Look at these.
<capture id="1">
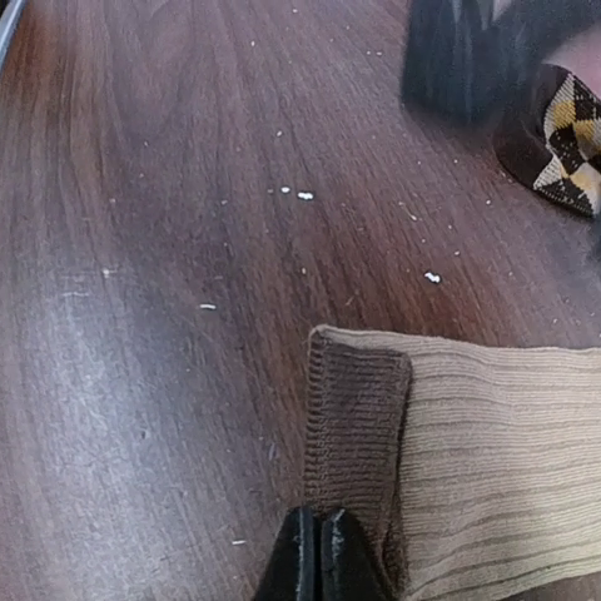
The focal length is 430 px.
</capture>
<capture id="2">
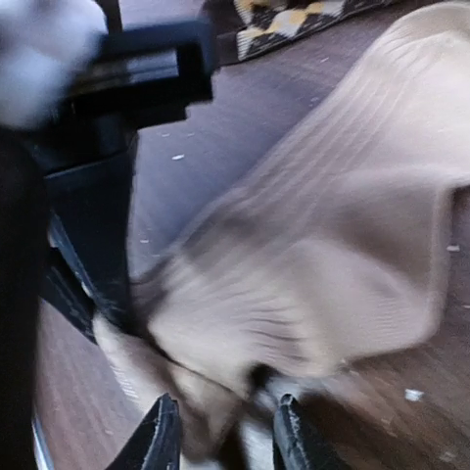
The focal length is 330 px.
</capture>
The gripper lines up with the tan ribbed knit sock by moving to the right.
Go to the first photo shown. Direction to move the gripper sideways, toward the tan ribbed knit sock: right.
